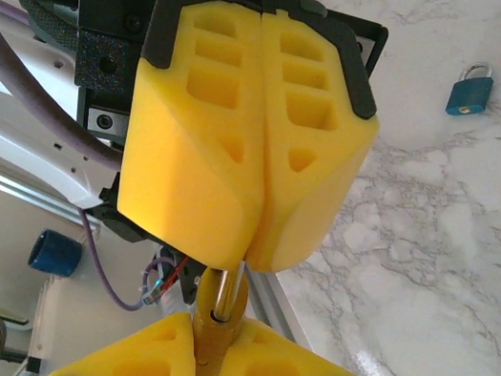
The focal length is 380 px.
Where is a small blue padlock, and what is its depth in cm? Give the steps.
Location: (469, 96)
Edges: (455, 84), (489, 95)
Size in the image = sqrt((489 - 455)^2 + (95 - 84)^2) = 36 px
Physical size ≈ 2.5 cm
Depth = focal length * physical size / size in the image = 380 * 2.5 / 36 = 26.4 cm
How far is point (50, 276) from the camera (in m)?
0.94
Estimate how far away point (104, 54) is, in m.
0.12
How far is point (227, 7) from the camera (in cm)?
9.1
